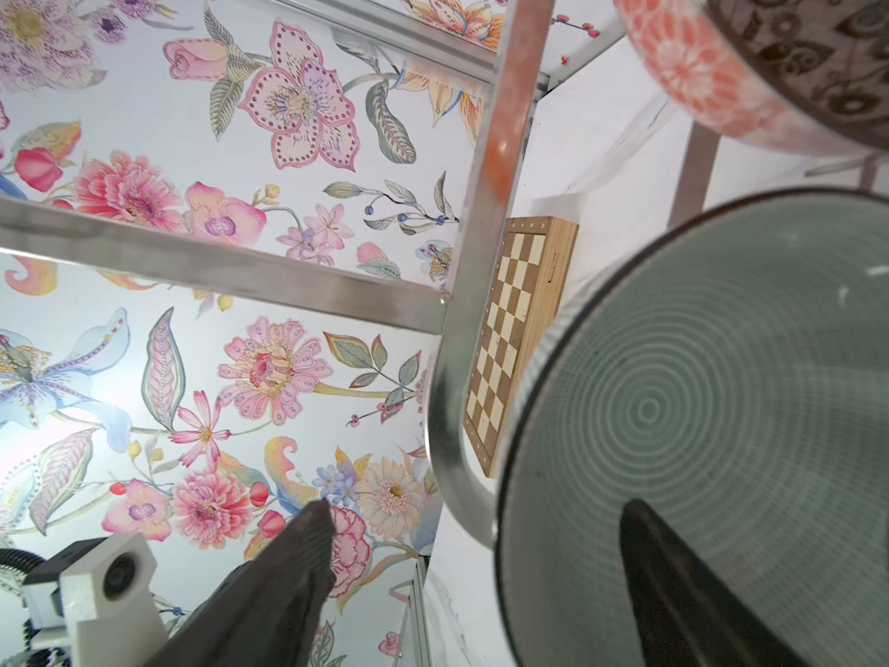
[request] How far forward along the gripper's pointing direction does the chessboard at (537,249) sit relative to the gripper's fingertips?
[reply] approximately 28.3 cm
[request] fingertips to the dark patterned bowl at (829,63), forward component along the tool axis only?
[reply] approximately 5.7 cm
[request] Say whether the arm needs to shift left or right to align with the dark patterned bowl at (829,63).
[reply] right
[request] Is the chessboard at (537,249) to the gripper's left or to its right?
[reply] right
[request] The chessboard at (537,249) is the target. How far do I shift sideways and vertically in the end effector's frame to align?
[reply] right: 5.7 cm / down: 2.9 cm
